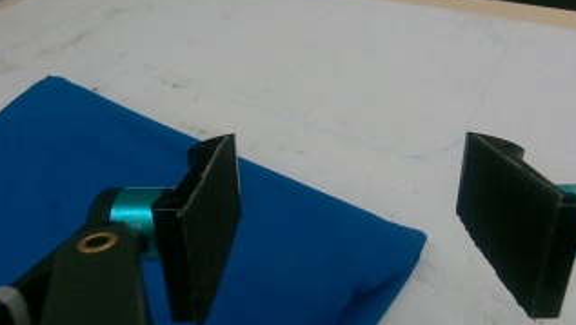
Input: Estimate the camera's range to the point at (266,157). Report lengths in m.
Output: 0.260 m
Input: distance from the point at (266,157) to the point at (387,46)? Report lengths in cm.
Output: 15.8 cm
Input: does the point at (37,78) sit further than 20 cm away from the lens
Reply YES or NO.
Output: YES
